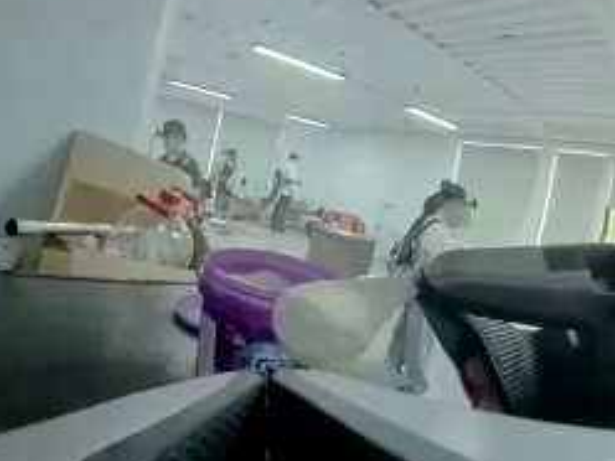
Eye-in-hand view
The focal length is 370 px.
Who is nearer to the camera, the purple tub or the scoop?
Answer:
Looks like the scoop.
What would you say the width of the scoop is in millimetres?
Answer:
Approximately 37mm.
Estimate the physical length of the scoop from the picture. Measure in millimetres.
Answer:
It's about 56mm long.
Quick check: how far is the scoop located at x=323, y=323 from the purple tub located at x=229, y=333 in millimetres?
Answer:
Looks like 213mm.
